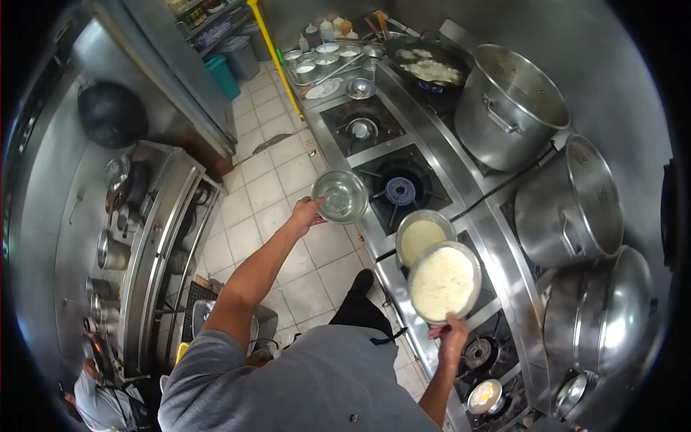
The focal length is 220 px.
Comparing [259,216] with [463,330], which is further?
[259,216]

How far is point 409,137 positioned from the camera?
0.88 meters

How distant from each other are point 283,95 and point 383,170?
180.8cm

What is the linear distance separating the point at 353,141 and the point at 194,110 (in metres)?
1.35

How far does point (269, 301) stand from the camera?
1472mm

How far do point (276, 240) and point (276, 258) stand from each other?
4.8 cm

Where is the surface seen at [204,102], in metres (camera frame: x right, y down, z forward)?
(-1.152, -0.952, 1.429)

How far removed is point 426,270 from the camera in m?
0.50

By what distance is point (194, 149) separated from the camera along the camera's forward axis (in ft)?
4.68

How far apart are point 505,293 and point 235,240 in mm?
1825

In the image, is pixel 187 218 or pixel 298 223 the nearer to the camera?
pixel 298 223

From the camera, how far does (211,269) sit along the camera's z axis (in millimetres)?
1628

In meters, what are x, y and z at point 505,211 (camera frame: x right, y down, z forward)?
(0.556, -0.012, 0.598)

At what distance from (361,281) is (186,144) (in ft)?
5.39

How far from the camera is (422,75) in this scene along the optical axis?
69.0 centimetres

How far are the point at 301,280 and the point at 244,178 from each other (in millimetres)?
1045

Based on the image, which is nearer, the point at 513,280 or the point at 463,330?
the point at 463,330

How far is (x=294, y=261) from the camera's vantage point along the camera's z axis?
1506 millimetres

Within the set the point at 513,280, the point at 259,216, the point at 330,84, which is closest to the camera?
the point at 513,280

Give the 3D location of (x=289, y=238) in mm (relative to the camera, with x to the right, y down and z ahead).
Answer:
(-119, 55, 506)

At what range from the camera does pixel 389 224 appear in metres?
0.77

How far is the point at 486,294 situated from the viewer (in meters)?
0.64

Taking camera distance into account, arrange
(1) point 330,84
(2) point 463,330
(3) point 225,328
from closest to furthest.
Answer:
1. (3) point 225,328
2. (2) point 463,330
3. (1) point 330,84
